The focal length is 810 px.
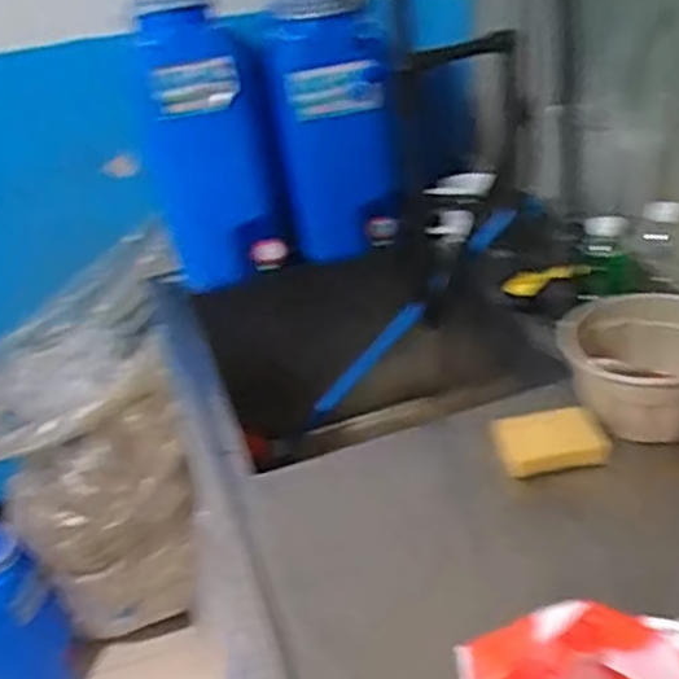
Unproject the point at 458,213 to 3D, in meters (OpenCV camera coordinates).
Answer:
(0.201, -0.214, 1.367)

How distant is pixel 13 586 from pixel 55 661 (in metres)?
0.295

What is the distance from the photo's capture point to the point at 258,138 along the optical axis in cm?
132.2

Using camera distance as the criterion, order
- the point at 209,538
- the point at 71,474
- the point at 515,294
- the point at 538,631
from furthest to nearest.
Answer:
the point at 209,538
the point at 71,474
the point at 515,294
the point at 538,631

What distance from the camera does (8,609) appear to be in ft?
5.374

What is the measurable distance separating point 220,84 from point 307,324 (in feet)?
1.615

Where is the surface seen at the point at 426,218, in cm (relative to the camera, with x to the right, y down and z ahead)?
(15.8, -21.9, 145.9)

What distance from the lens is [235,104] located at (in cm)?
123.2

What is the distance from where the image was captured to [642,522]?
82.8 cm

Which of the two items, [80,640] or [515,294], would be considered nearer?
[515,294]

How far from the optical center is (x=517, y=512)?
86.4 centimetres

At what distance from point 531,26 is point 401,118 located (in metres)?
0.362

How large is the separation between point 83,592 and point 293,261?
32.88 inches

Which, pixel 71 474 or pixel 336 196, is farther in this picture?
pixel 71 474

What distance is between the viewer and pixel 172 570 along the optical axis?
1.677 meters

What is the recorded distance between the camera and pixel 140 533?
1.597 m

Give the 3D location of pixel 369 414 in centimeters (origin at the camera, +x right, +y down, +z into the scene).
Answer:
(6.0, 14.7, 158.6)

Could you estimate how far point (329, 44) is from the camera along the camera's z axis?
1207 mm

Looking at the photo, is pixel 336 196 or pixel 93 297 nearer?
pixel 336 196

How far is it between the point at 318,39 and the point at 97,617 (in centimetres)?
124.9

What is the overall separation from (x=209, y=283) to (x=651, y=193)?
696mm

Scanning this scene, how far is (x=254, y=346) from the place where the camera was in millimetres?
1484

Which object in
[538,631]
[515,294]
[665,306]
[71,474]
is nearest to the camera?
[538,631]
